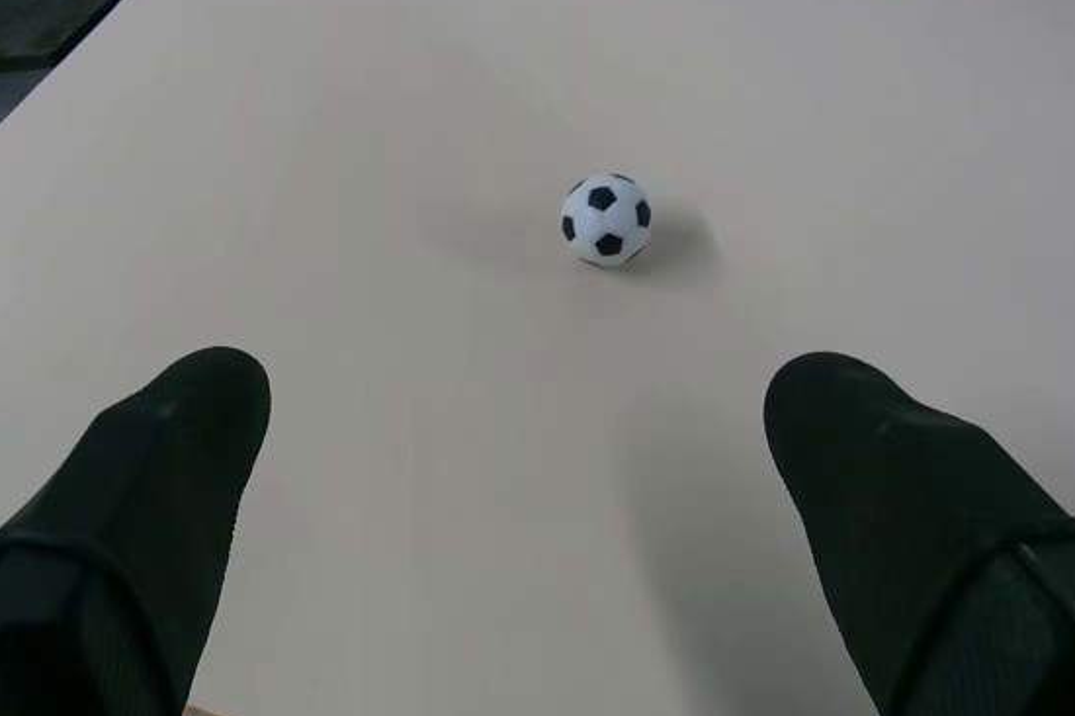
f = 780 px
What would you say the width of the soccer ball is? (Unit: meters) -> 0.022 m
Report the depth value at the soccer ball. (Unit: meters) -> 0.193 m
